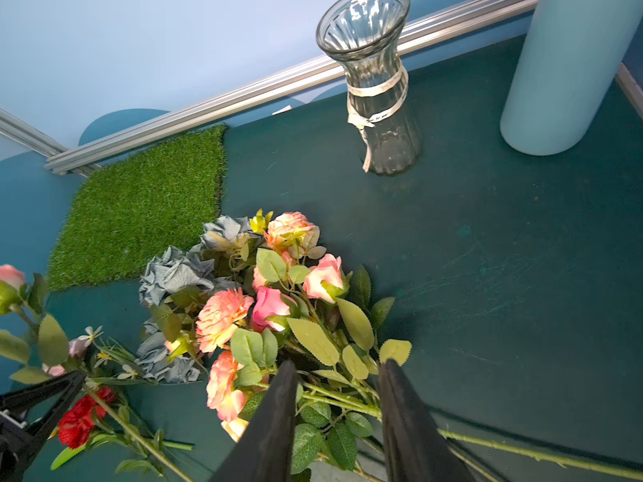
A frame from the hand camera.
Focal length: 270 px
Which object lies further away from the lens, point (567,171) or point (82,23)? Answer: That would be point (82,23).
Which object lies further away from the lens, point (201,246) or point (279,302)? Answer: That would be point (201,246).
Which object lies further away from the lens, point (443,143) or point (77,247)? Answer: That would be point (77,247).
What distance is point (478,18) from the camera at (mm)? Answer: I'd estimate 392 millimetres.
